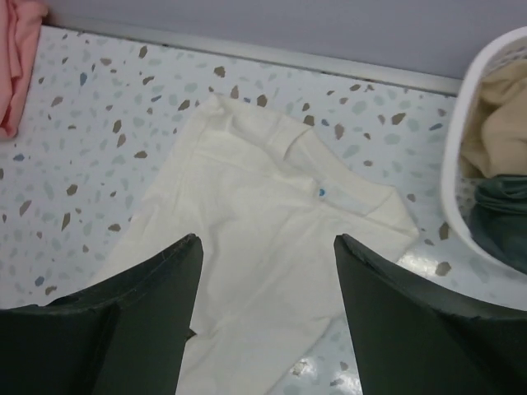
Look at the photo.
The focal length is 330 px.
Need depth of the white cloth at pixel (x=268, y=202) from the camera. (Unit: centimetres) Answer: about 41.4 centimeters
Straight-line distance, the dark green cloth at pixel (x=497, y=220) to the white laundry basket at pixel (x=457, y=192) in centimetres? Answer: about 6.8 centimeters
